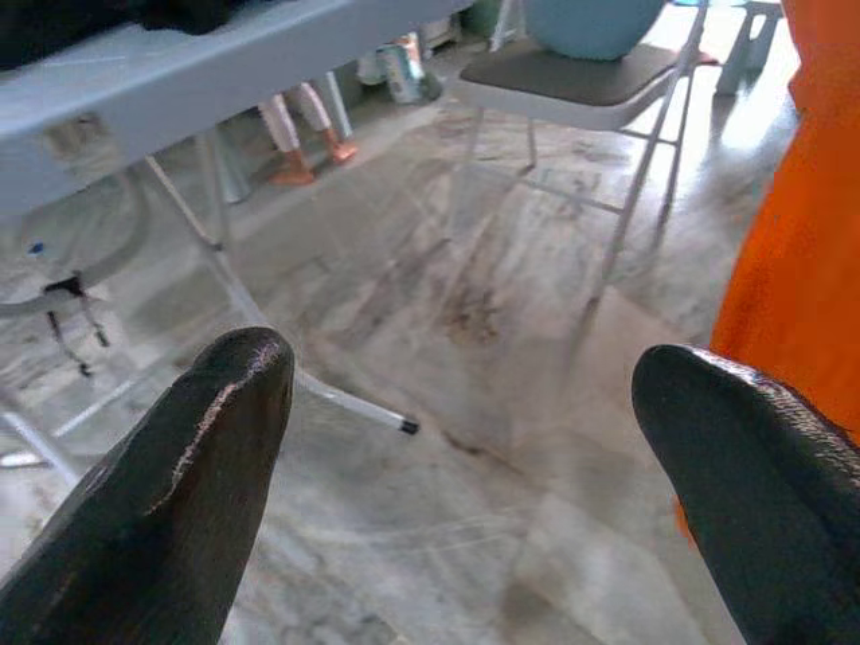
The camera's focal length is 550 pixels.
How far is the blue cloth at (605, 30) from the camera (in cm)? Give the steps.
Actual span ≈ 23.3 cm
Endpoints: (528, 30), (647, 30)
Apparent span = 647 - 528 = 119 px
Depth = focal length * actual span / apparent span = 550 * 23.3 / 119 = 107.7 cm
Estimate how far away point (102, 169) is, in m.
0.34
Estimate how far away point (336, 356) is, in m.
1.15
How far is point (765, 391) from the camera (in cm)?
7.5
